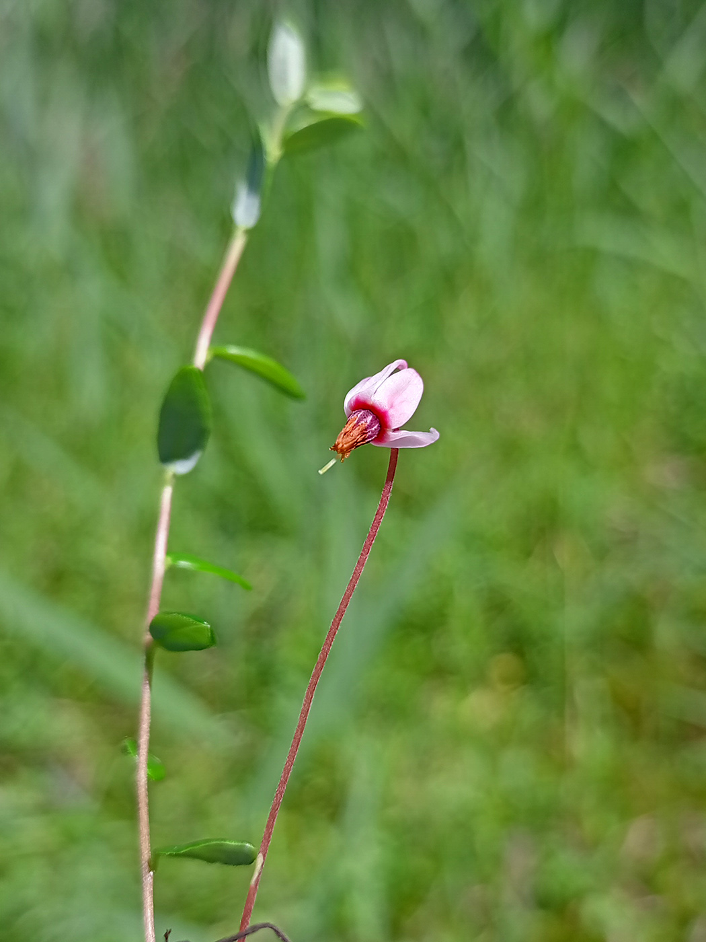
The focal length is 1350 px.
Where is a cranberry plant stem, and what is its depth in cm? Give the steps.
Location: (312, 690)
Opposite edges: (240, 930), (395, 449)
Apparent span = √((395 - 240)² + (930 - 449)²) = 505 px
Physical span ≈ 4.7 cm
Distance from the camera = focal length × physical span / apparent span = 1350 × 4.7 / 505 = 12.6 cm
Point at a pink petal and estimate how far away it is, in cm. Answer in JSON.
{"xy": [406, 439], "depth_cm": 13.1}
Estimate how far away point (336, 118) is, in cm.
17.1
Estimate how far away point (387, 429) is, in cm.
13.6
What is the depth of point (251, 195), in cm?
16.9
